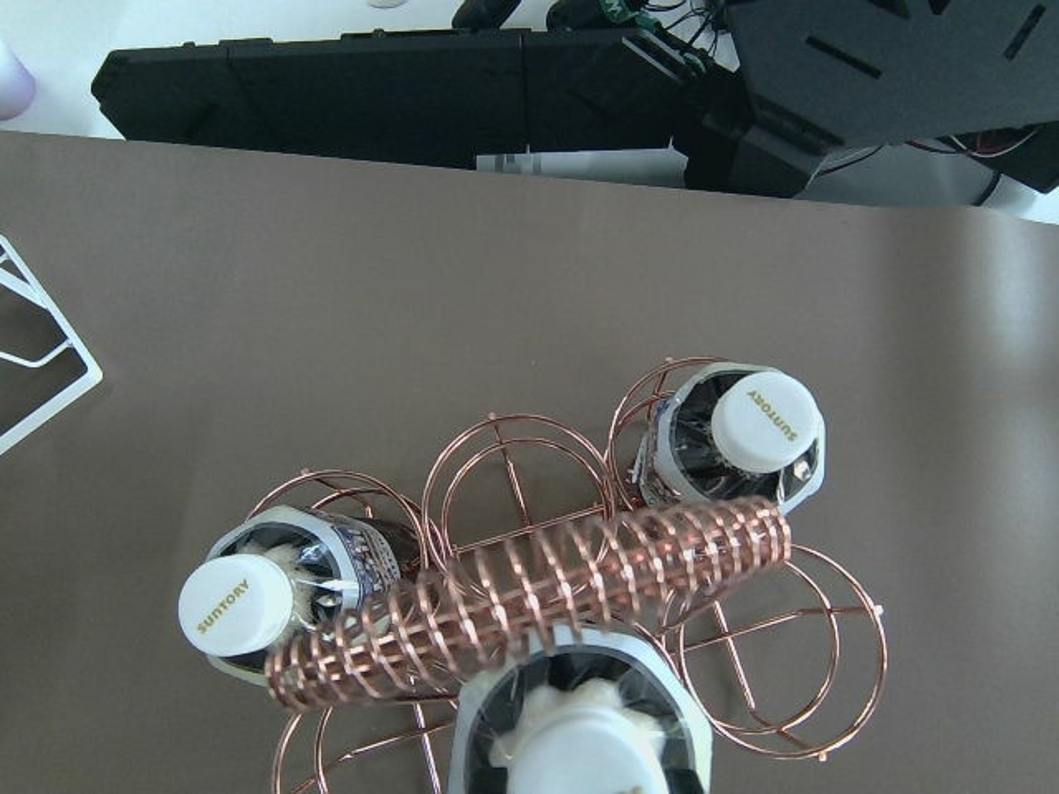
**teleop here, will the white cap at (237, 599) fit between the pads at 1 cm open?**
No

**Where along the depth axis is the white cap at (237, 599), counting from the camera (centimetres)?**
22.8 cm.

